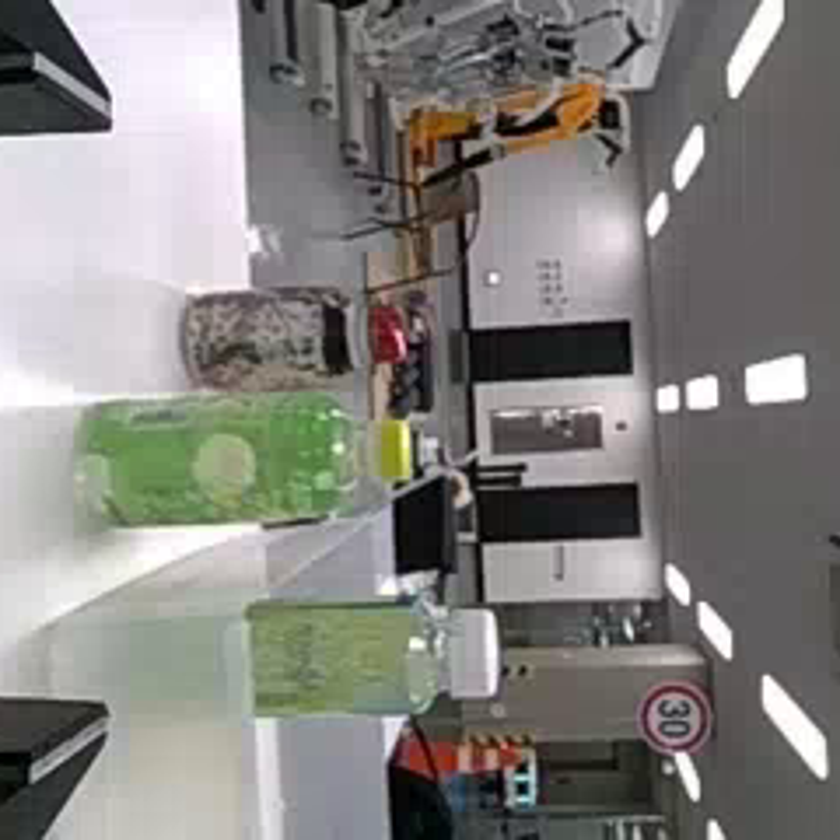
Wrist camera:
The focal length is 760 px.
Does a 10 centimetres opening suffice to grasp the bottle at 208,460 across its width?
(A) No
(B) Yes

B

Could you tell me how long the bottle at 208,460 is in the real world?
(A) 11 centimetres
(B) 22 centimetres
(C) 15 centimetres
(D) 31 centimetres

C

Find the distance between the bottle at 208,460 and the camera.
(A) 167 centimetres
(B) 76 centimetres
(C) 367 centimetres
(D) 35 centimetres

D

